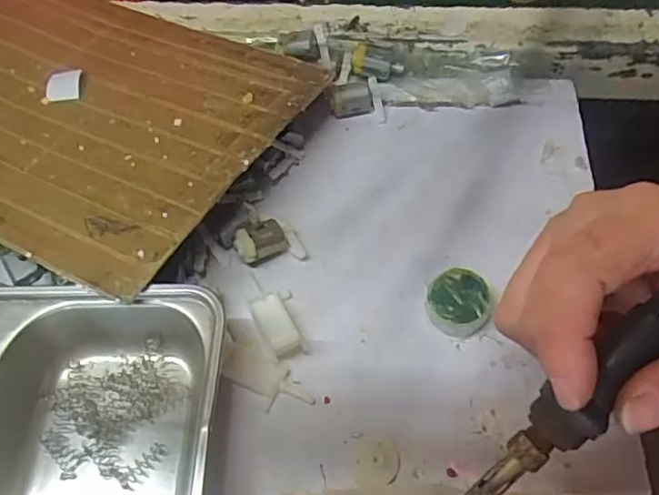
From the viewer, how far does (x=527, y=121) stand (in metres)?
0.378

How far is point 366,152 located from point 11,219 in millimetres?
212

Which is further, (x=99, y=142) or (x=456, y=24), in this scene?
(x=456, y=24)

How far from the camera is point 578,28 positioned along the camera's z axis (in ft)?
1.319

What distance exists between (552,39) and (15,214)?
36.1 centimetres

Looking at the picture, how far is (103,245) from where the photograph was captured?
28.5 centimetres

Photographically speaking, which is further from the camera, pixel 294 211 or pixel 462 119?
pixel 462 119

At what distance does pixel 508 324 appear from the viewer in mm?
220

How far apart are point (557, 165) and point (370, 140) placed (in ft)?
0.391

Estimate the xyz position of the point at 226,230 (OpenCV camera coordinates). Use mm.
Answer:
(-59, -10, 328)

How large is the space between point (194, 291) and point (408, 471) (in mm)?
133

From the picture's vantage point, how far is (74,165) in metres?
0.322

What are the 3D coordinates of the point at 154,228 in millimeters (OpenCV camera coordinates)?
(-90, -10, 289)

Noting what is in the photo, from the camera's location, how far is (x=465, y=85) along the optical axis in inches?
15.48

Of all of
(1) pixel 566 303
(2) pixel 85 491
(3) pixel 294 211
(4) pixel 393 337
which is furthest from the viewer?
(3) pixel 294 211

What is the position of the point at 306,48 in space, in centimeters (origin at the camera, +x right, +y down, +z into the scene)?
(-1.5, -13.3, 38.1)

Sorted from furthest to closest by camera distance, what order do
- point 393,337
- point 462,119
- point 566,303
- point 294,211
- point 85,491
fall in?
1. point 462,119
2. point 294,211
3. point 393,337
4. point 85,491
5. point 566,303

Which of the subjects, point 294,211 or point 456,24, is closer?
point 294,211

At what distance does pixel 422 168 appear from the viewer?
1.196 feet

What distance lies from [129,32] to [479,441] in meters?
0.350

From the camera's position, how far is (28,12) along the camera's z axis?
1.354 ft

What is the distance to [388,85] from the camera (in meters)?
0.397

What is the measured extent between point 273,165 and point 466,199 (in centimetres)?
12.2
